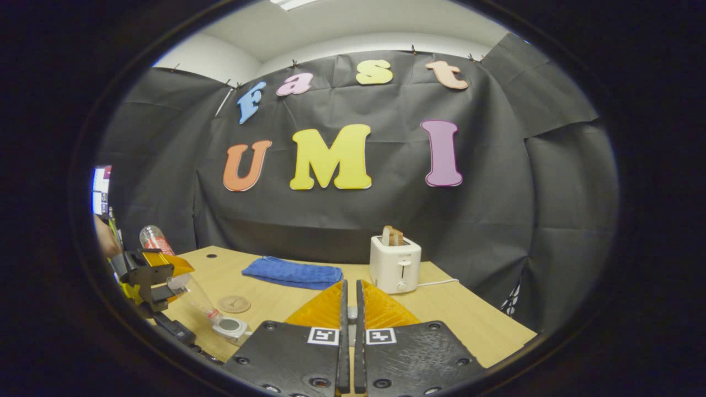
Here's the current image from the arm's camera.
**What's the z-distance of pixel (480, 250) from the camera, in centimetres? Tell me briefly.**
The estimated depth of pixel (480, 250) from the camera is 55.5 centimetres.

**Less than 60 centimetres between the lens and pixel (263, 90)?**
No.

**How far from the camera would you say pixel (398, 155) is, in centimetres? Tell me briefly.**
Pixel (398, 155) sits 63.9 centimetres from the camera.

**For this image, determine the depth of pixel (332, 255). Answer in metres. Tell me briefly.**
The z-distance from the camera to pixel (332, 255) is 0.693 metres.

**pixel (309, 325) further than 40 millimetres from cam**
Yes.

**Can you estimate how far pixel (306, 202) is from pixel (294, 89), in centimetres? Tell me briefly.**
Pixel (294, 89) and pixel (306, 202) are 78.0 centimetres apart.

